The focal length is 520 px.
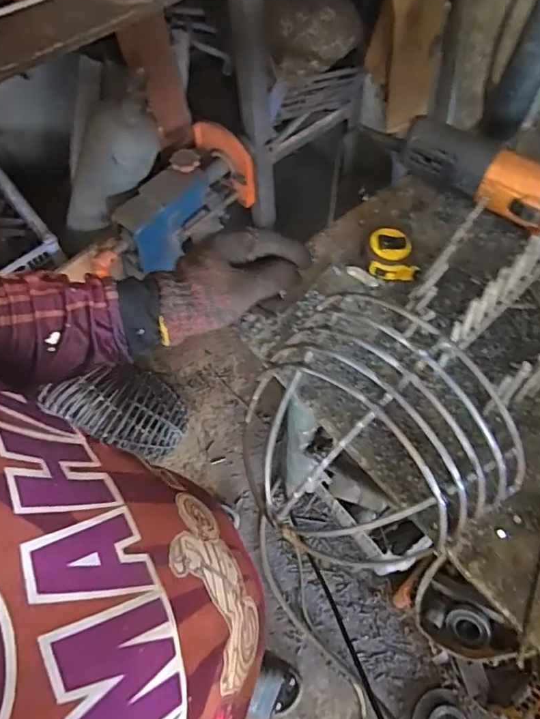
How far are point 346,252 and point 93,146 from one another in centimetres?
83.8

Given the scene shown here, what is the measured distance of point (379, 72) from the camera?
114.8 cm

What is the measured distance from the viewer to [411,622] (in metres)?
1.166

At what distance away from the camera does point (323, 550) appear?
126.1 centimetres

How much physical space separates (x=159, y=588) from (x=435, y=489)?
204 millimetres

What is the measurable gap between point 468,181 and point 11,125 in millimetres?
1574

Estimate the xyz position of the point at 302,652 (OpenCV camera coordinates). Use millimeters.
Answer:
(79, 659, 1163)

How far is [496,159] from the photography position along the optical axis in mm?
533

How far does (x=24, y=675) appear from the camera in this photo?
0.213 metres

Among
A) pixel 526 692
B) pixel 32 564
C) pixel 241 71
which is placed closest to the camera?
pixel 32 564

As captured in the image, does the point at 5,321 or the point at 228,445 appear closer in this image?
the point at 5,321

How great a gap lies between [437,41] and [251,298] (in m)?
0.911

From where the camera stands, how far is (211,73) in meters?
1.401

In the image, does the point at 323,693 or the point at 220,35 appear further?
the point at 220,35

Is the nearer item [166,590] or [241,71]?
[166,590]

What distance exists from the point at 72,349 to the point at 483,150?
1.514 ft

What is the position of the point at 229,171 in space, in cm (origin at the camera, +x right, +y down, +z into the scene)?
(-9.5, -47.7, 131.6)

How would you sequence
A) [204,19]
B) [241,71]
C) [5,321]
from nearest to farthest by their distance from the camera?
[5,321] < [241,71] < [204,19]

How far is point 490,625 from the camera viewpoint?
99.9cm

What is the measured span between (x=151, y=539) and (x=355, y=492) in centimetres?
90.0

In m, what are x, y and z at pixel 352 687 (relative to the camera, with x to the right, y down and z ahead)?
(0.186, 0.719, 1.125)

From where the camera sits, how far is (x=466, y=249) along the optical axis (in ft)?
1.857

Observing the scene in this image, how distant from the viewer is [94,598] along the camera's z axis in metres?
0.261
